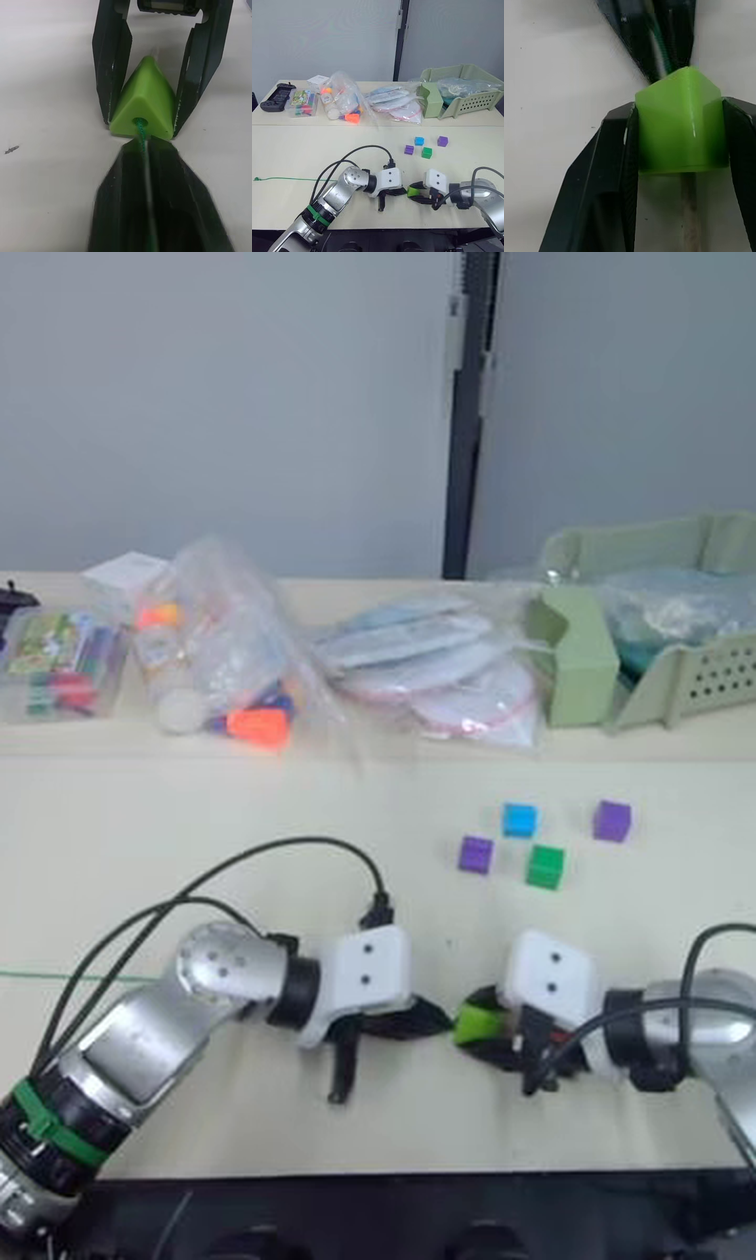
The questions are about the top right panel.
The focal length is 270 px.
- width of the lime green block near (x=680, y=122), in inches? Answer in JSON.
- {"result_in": 1.1}
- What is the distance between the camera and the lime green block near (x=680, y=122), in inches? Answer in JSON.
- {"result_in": 3.1}
